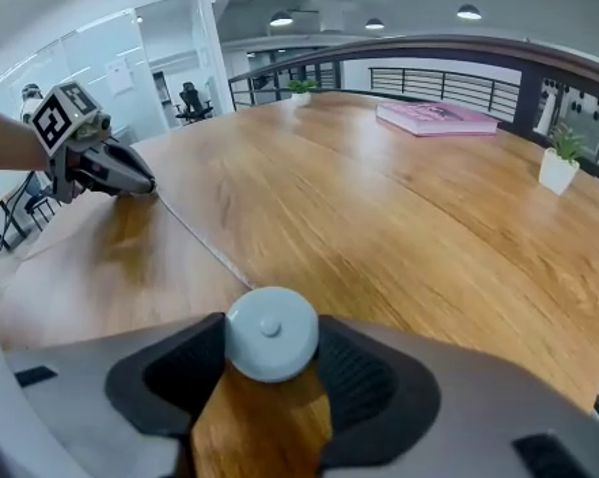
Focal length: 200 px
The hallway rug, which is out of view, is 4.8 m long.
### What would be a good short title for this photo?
Grippers at a wooden table

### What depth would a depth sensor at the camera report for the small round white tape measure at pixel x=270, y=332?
0.099 m.

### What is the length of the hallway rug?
4.8 m

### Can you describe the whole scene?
A gripper in the foreground holds a round, pale disc over a wooden table, and a thin strip runs from it to a second gripper on the left. Farther back on the table are a pink book and two small potted plants. Behind it are glass walls, dark railings and ceiling lights.

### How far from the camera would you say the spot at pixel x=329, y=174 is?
0.237 m.

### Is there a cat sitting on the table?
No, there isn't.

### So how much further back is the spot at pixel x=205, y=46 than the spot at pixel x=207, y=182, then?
1.749 m.

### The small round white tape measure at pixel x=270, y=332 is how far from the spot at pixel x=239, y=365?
0.025 m.

